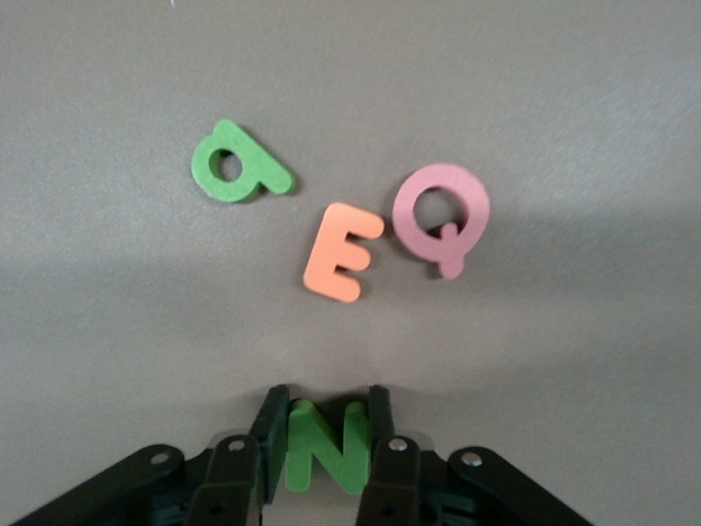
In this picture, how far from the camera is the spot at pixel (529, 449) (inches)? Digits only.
6.3
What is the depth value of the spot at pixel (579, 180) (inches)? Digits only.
5.9
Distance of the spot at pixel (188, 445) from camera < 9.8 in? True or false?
True
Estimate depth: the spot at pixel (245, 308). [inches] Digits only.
6.2
